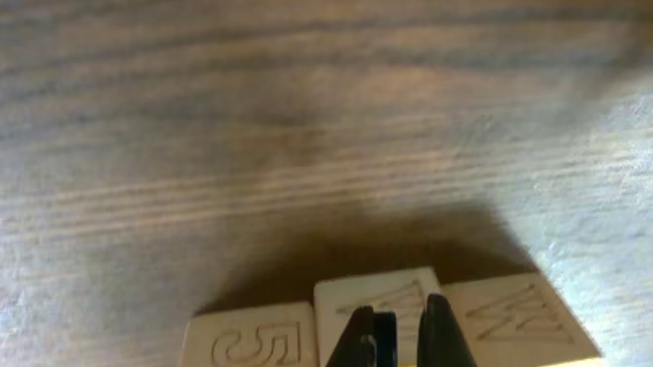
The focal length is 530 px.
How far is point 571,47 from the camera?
10.9 cm

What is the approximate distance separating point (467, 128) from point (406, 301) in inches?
1.64

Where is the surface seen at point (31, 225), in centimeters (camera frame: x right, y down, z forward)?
(-6.2, 0.9, 11.9)

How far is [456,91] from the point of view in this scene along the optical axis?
111 mm

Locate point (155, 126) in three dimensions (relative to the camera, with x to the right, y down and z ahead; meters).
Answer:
(-0.034, -0.012, 0.111)

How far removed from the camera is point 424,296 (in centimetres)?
12.1

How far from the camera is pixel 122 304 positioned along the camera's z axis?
0.13 meters

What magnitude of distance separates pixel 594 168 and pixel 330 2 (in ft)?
0.25

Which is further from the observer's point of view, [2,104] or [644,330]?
[644,330]

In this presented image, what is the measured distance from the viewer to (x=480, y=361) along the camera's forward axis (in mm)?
112

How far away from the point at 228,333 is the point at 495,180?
7.2 centimetres

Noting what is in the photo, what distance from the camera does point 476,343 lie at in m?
0.12

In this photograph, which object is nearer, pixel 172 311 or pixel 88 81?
pixel 88 81

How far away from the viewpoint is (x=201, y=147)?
4.46 inches

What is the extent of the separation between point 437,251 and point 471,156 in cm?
2.6

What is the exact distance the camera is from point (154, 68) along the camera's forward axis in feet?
0.34

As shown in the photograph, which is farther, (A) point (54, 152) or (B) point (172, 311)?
(B) point (172, 311)

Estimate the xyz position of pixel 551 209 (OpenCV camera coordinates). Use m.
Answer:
(0.057, 0.007, 0.127)

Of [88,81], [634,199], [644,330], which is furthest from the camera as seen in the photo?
[644,330]

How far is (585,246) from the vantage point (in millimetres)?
134

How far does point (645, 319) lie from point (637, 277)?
0.056 feet

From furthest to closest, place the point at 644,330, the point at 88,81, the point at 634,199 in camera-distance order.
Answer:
the point at 644,330 > the point at 634,199 > the point at 88,81

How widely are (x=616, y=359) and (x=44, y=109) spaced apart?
0.544ft
